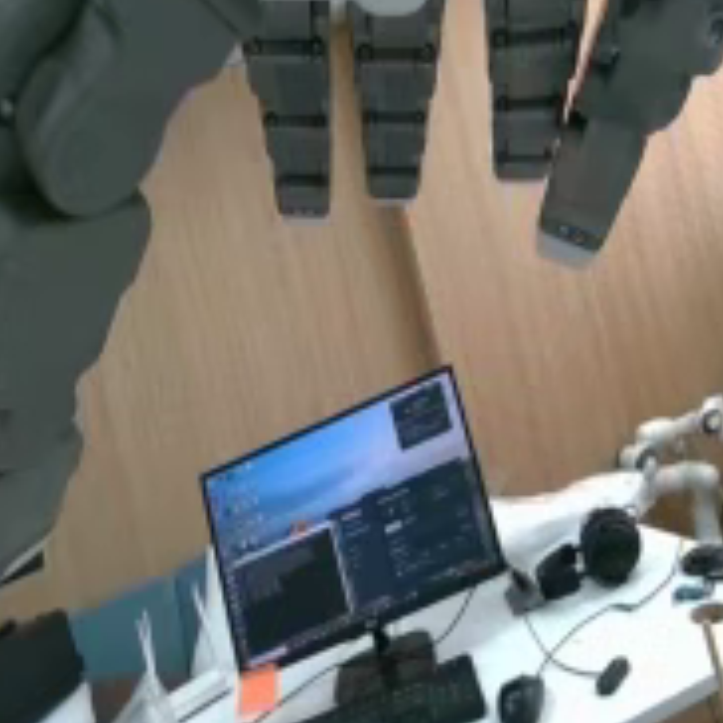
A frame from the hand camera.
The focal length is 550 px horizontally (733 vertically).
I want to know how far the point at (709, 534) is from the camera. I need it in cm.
249cm
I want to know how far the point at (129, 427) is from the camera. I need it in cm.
271cm
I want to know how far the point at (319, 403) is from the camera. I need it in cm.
282cm
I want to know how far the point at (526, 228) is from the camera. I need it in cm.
275cm
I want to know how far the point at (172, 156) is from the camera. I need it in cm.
286cm
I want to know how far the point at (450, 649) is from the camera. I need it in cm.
105cm
